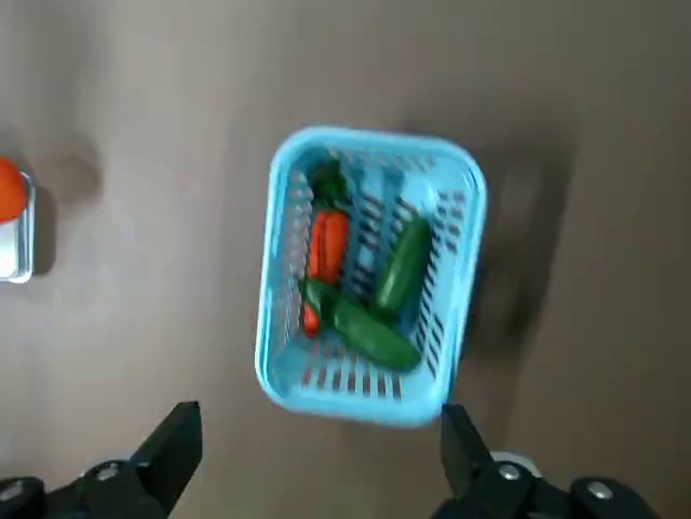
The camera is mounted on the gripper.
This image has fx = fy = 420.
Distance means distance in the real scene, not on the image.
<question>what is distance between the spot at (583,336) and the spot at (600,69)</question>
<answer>Measured point to point, the spot at (583,336) and the spot at (600,69) are 33.3cm apart.</answer>
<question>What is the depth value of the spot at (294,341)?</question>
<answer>In this image, the depth of the spot at (294,341) is roughly 51.5cm.</answer>
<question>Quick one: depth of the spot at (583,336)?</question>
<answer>The camera depth at the spot at (583,336) is 55.2cm.</answer>
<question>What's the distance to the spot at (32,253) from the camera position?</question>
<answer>The spot at (32,253) has a depth from the camera of 56.3cm.</answer>
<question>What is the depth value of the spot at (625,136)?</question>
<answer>The range from the camera to the spot at (625,136) is 50.5cm.</answer>
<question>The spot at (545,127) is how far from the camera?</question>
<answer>In this image, the depth of the spot at (545,127) is roughly 50.8cm.</answer>
